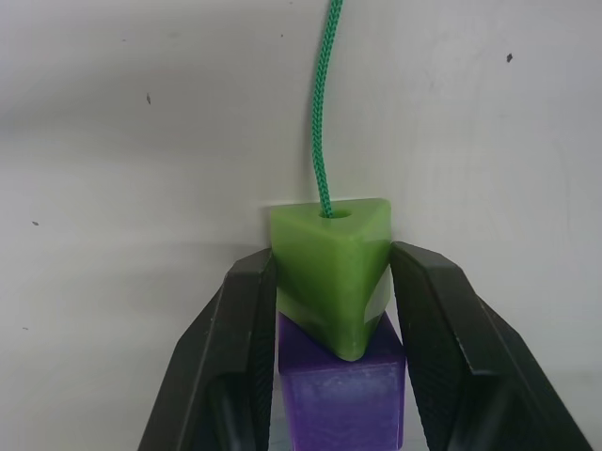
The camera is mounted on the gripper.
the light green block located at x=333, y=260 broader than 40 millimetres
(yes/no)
No.
